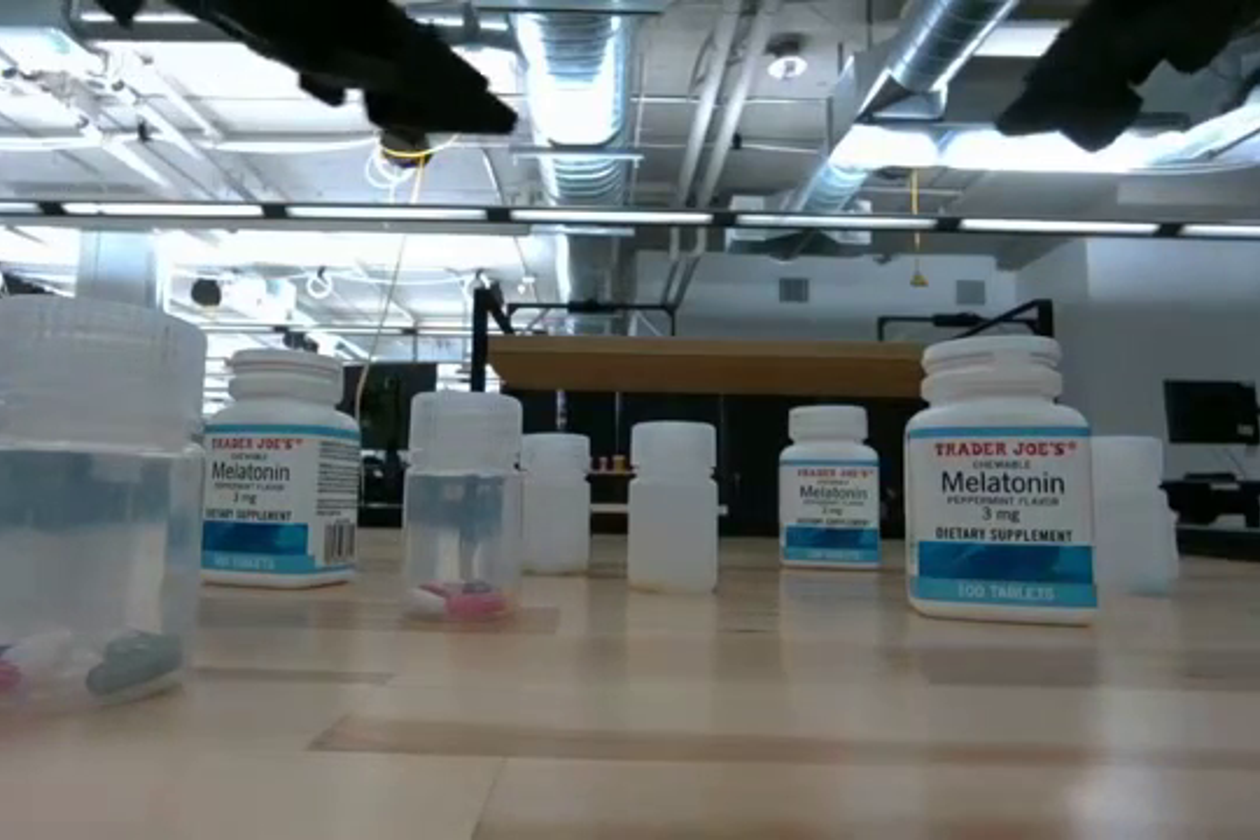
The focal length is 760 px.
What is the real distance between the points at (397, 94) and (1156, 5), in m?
0.342
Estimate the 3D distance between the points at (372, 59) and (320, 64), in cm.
2.2
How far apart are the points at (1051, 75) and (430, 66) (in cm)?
28.2
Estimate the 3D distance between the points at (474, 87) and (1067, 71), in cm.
26.9
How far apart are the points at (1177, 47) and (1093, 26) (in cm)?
8.3
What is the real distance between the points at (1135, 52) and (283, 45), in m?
0.388
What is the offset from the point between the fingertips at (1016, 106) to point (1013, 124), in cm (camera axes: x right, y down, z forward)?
0.9, 0.2, 1.8
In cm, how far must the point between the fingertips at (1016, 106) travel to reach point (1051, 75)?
2.5
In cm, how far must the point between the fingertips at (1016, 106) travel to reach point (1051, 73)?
2.5
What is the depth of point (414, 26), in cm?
33.0
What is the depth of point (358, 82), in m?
0.332
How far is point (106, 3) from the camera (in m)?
0.378
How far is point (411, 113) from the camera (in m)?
0.401
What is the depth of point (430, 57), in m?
0.333
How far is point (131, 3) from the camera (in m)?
0.389
